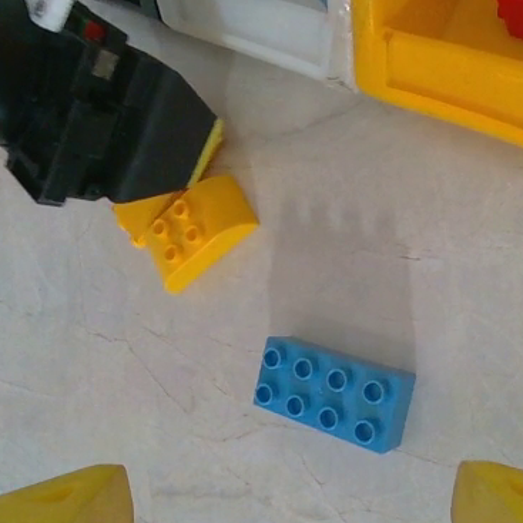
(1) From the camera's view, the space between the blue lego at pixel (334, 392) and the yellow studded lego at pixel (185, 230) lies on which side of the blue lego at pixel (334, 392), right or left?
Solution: Left.
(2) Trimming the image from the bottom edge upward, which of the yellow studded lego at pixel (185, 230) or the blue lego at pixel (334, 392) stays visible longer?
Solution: The yellow studded lego.
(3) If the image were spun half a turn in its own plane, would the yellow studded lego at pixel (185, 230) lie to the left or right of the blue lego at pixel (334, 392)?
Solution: Right.
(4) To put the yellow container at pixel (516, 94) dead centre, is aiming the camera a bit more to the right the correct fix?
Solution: Yes.
